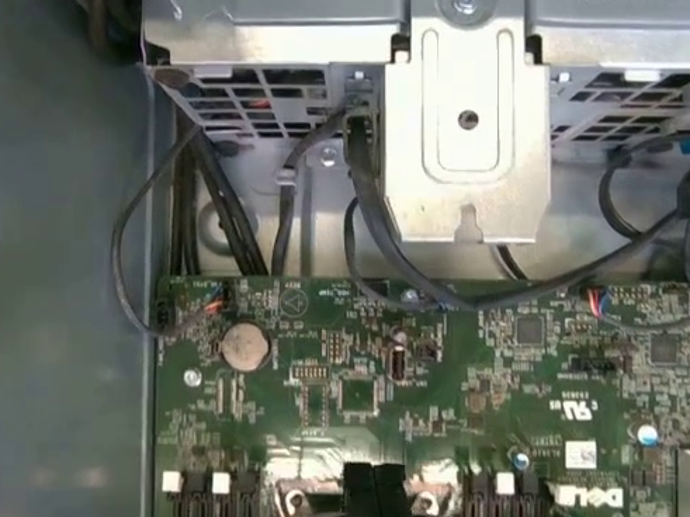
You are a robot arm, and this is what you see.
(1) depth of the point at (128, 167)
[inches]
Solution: The depth is 8.6in.
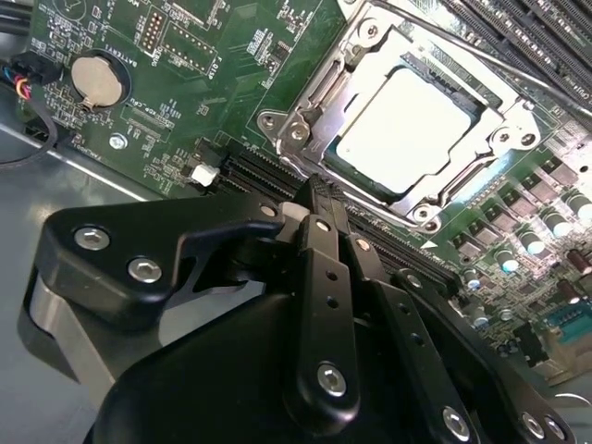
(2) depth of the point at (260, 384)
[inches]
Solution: The depth is 2.5in.
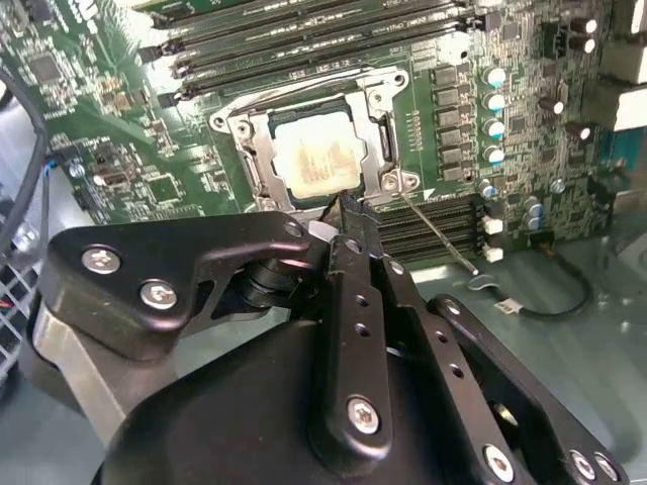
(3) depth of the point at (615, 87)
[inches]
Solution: The depth is 7.1in.
